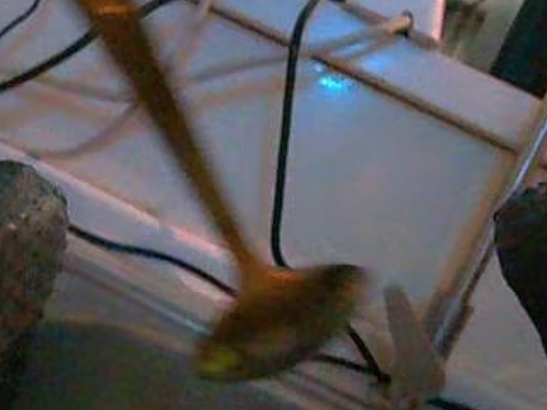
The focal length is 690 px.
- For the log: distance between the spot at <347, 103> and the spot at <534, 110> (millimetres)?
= 128
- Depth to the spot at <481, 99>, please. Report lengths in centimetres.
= 48.1
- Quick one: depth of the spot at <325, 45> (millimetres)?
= 473
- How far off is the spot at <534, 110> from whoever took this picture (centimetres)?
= 47.8
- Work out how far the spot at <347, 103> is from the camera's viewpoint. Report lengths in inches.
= 19.4
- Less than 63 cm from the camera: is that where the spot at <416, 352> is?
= yes
